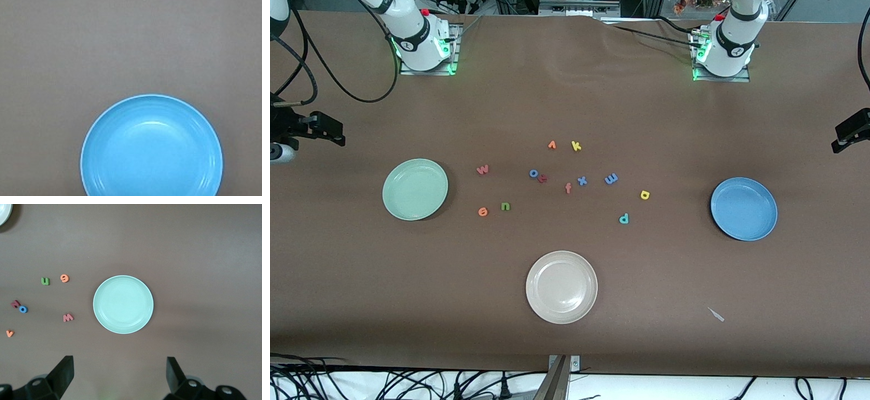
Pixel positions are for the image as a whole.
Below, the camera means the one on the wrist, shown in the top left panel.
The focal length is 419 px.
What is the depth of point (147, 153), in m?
0.596
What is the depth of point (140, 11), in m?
0.591
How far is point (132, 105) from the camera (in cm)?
58.0
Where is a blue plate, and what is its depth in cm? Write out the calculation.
Pixel: (151, 164)
Opposite edges: (80, 164), (222, 164)
Apparent size = 222 - 80 = 142 px
Actual size ≈ 19.7 cm
Depth = focal length * actual size / apparent size = 419 * 19.7 / 142 = 58.1 cm
